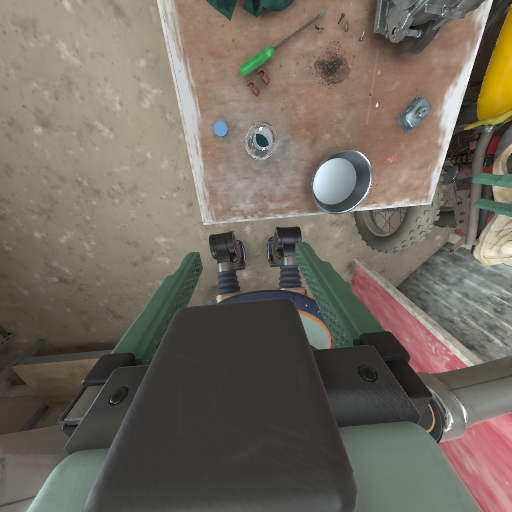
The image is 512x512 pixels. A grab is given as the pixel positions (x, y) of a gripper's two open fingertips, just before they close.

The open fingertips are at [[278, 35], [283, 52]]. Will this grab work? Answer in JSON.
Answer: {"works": true}

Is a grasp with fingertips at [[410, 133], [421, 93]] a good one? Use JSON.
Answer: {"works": true}

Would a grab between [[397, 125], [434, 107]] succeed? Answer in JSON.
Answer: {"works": true}

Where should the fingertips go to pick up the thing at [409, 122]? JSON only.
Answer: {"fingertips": [[408, 102], [421, 123]]}

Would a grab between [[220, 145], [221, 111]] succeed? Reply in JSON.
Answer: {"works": true}

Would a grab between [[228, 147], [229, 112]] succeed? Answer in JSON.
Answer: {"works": false, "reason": "slips"}

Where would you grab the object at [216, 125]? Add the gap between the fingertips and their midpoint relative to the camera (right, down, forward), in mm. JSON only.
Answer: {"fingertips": [[213, 138], [229, 119]], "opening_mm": 57, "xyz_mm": [-85, -310, 478]}

